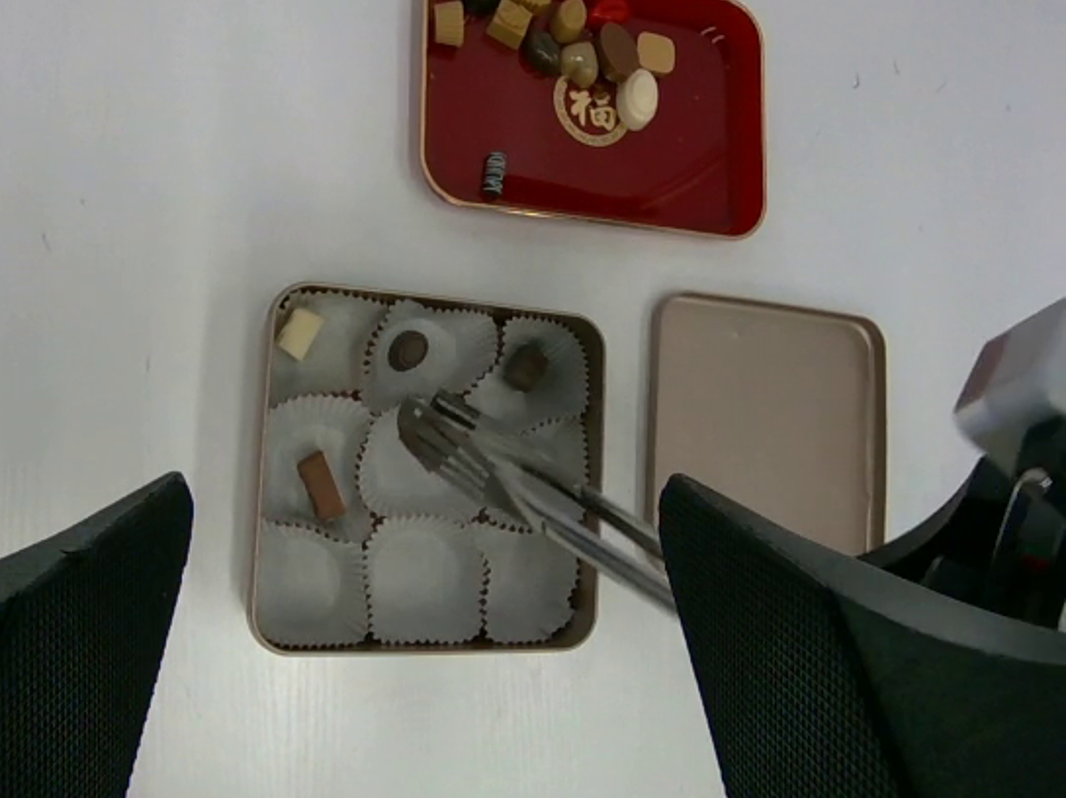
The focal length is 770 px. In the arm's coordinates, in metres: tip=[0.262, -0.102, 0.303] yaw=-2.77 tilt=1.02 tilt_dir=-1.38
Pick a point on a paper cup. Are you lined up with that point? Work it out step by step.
Paper cup: at (425, 564)
Going straight down, the gripper lands at: (285, 497)
Gap right in the picture ≈ 0.074 m
Gap up in the picture ≈ -0.035 m
Picture right, in the arm's axes = (cos(yaw), sin(yaw)) = (cos(-2.77), sin(-2.77)) = (-0.932, -0.363)
Picture up, in the arm's axes = (-sin(yaw), cos(yaw)) = (0.363, -0.932)
Move = gap right × picture right + gap up × picture up = 0.074 × (-0.932, -0.363) + (-0.035) × (0.363, -0.932) = (-0.082, 0.006) m
New position = tip + move = (0.262, -0.102) + (-0.082, 0.006) = (0.180, -0.096) m
Distance to move = √((-0.082)² + 0.006²) = 0.082 m
Lined up (within 0.02 m)? 0.082 ≥ 0.02, so no
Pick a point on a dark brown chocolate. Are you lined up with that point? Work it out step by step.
Dark brown chocolate: at (529, 364)
Going straight down, the gripper lands at: (285, 497)
Gap right in the picture ≈ 0.137 m
Gap up in the picture ≈ 0.076 m
Picture right, in the arm's axes = (cos(yaw), sin(yaw)) = (cos(-2.77), sin(-2.77)) = (-0.932, -0.363)
Picture up, in the arm's axes = (-sin(yaw), cos(yaw)) = (0.363, -0.932)
Move = gap right × picture right + gap up × picture up = 0.137 × (-0.932, -0.363) + 0.076 × (0.363, -0.932) = (-0.100, -0.121) m
New position = tip + move = (0.262, -0.102) + (-0.100, -0.121) = (0.162, -0.223) m
Distance to move = √((-0.100)² + (-0.121)²) = 0.157 m
Lined up (within 0.02 m)? 0.157 ≥ 0.02, so no
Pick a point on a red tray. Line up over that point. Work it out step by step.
Red tray: at (689, 175)
Going straight down, the gripper lands at: (285, 497)
Gap right in the picture ≈ 0.261 m
Gap up in the picture ≈ 0.214 m
Picture right, in the arm's axes = (cos(yaw), sin(yaw)) = (cos(-2.77), sin(-2.77)) = (-0.932, -0.363)
Picture up, in the arm's axes = (-sin(yaw), cos(yaw)) = (0.363, -0.932)
Move = gap right × picture right + gap up × picture up = 0.261 × (-0.932, -0.363) + 0.214 × (0.363, -0.932) = (-0.166, -0.294) m
New position = tip + move = (0.262, -0.102) + (-0.166, -0.294) = (0.096, -0.396) m
Distance to move = √((-0.166)² + (-0.294)²) = 0.338 m
Lined up to begin with (within 0.02 m)? 0.338 ≥ 0.02, so no
